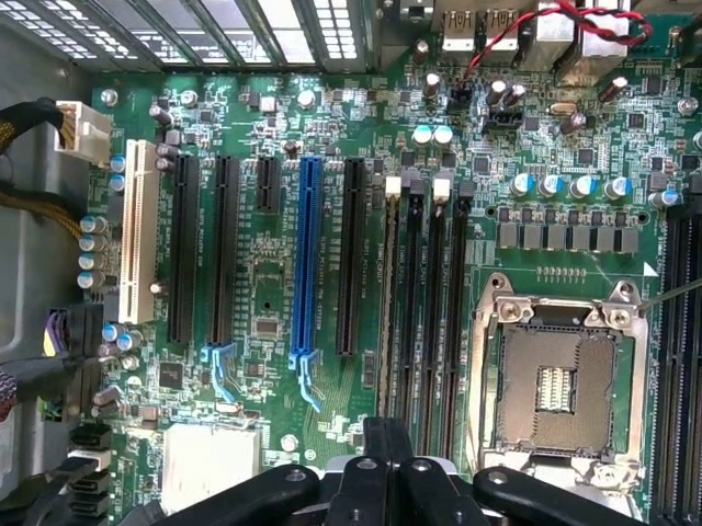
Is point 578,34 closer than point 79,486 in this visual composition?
Yes

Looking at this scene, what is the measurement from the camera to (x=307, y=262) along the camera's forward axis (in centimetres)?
20.0

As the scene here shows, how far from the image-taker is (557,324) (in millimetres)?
196

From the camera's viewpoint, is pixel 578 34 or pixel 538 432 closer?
pixel 578 34

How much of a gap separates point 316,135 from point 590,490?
20.4cm

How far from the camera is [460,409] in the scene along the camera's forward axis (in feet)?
0.65

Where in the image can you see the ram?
[388,306]

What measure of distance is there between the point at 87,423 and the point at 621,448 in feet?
0.84

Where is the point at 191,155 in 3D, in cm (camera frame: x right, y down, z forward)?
(-7.5, -5.4, 20.4)

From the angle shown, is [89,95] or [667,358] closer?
[667,358]

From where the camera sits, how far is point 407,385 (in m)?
0.20

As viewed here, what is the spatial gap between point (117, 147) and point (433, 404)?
199 millimetres

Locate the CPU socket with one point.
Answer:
(555,378)

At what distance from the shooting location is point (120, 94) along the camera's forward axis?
0.21m

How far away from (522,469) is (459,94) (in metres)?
0.17

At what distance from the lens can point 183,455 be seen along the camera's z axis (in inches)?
8.01

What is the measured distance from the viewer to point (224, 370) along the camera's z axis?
0.20 m

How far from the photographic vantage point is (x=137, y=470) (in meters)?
0.22

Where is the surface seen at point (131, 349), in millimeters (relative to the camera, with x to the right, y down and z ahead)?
(-110, 41, 215)
